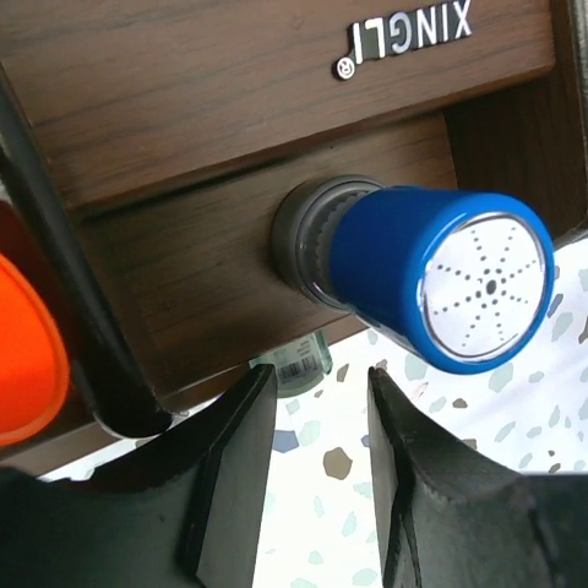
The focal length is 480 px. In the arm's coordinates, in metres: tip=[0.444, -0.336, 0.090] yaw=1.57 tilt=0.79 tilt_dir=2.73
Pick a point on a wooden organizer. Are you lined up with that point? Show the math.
Wooden organizer: pixel (180, 113)
Where the gripper would land if lowered straight down: (316, 373)
Gap right in the image ≈ -0.043 m
Gap up in the image ≈ 0.061 m
Image right, in the arm's axes = (cos(yaw), sin(yaw)) = (cos(1.57), sin(1.57)) = (0.001, 1.000)
Image up, in the arm's axes = (-sin(yaw), cos(yaw)) = (-1.000, 0.001)
Move = gap right · image right + gap up · image up = -0.043 · (0.001, 1.000) + 0.061 · (-1.000, 0.001) = (-0.061, -0.043) m
Target = tip + move = (0.444, -0.336) + (-0.061, -0.043) = (0.383, -0.379) m
Distance to move = √((-0.061)² + (-0.043)²) = 0.075 m
Lined up (within 0.02 m)? 0.075 ≥ 0.02, so no
